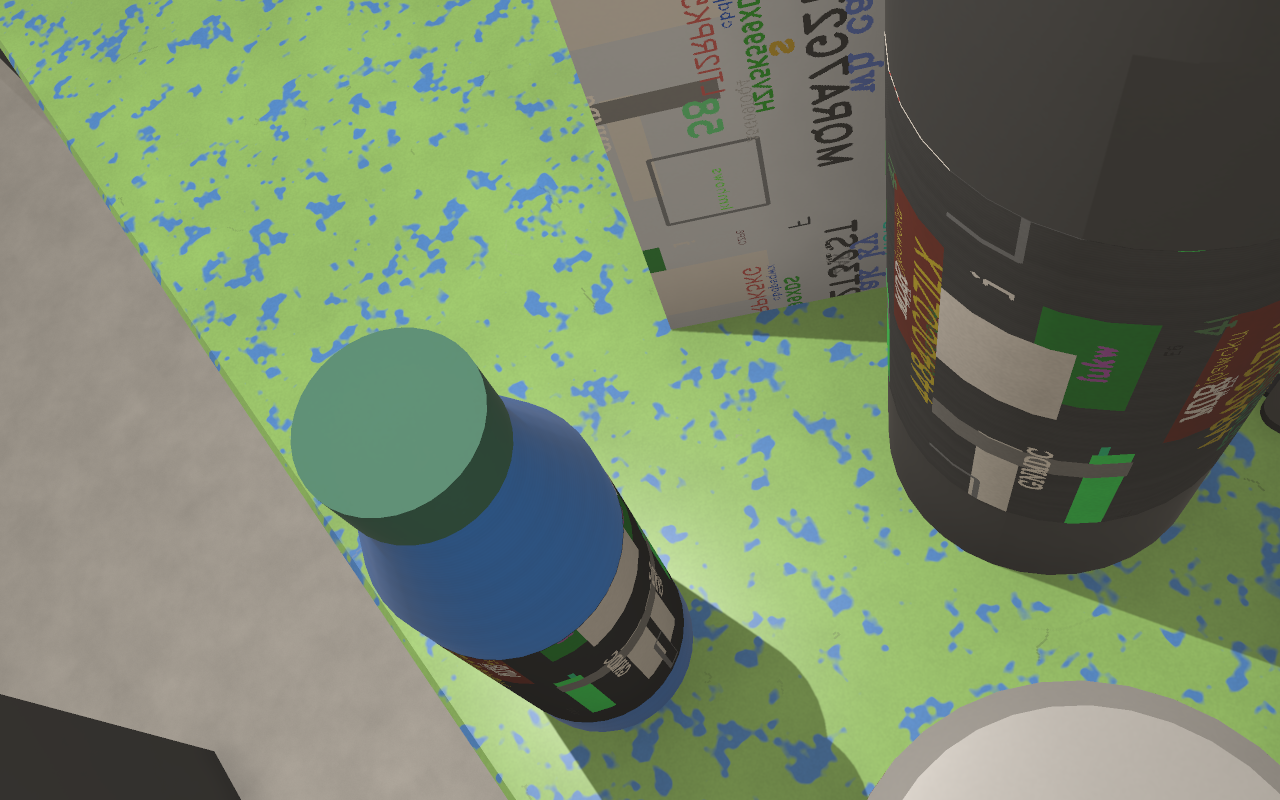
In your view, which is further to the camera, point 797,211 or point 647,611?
point 797,211

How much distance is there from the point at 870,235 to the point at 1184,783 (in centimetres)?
17.4

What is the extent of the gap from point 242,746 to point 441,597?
1007 mm

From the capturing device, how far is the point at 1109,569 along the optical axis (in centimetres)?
28.0

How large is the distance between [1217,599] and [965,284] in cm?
14.0

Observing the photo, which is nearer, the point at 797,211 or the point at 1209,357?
the point at 1209,357

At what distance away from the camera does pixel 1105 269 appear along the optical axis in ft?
0.51

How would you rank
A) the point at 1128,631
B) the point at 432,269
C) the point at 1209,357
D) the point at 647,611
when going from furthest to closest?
the point at 432,269 → the point at 1128,631 → the point at 647,611 → the point at 1209,357

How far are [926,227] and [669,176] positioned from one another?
96 mm

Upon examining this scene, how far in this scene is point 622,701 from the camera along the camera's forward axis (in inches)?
10.34

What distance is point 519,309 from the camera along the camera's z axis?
1.123 ft

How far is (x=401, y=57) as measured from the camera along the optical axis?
39.2cm

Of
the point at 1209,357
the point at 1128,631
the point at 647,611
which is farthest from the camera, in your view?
the point at 1128,631

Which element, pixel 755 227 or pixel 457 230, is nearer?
pixel 755 227

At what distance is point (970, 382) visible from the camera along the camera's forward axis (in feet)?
0.68

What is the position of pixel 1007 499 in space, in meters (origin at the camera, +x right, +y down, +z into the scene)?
(0.077, 0.021, 0.243)

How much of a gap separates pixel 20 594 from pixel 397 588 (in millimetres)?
1188

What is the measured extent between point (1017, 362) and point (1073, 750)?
0.209ft

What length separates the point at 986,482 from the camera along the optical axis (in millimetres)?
241

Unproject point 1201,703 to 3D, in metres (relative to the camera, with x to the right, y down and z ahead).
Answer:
(0.127, 0.069, 0.264)

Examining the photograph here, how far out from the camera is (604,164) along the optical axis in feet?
1.17

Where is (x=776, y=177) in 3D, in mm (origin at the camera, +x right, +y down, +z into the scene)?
(32, -51, 270)

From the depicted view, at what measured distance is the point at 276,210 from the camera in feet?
1.23
